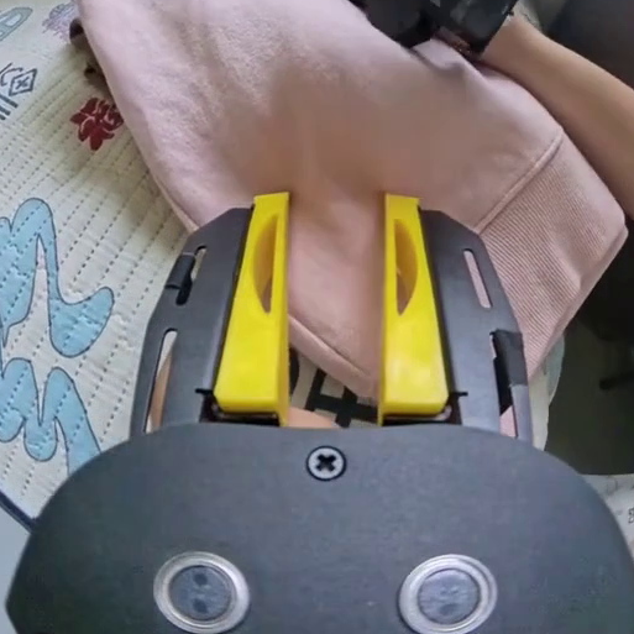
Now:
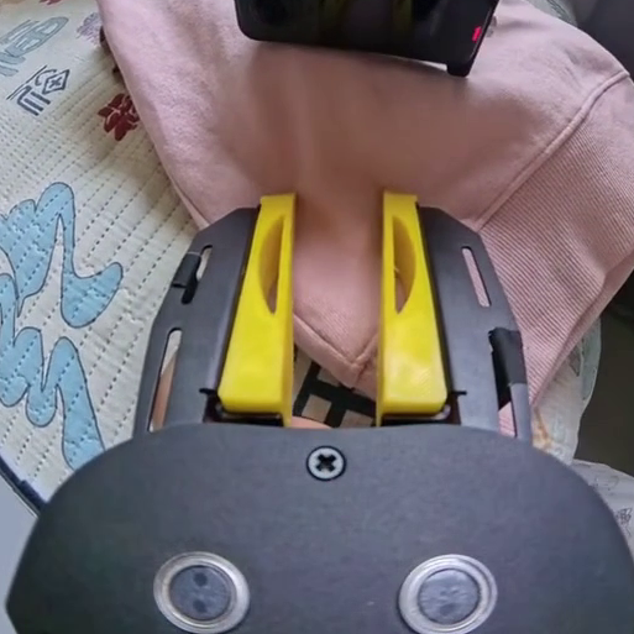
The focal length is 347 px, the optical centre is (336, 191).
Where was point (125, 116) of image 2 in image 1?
[100, 124]
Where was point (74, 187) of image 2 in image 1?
[51, 203]
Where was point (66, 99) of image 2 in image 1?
[34, 102]
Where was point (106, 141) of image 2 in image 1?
[82, 151]
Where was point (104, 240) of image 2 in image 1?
[90, 262]
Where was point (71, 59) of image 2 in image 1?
[37, 57]
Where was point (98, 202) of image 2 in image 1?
[79, 220]
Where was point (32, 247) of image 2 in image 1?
[12, 271]
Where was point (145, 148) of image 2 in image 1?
[126, 160]
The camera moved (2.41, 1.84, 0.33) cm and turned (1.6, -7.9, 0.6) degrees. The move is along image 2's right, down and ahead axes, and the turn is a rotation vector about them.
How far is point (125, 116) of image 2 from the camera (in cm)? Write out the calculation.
In image 1: (100, 124)
Lens distortion: too large to triangulate
Estimated depth ≈ 25.5 cm
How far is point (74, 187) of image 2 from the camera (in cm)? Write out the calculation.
In image 1: (51, 203)
Lens distortion: too large to triangulate
Estimated depth ≈ 20.8 cm
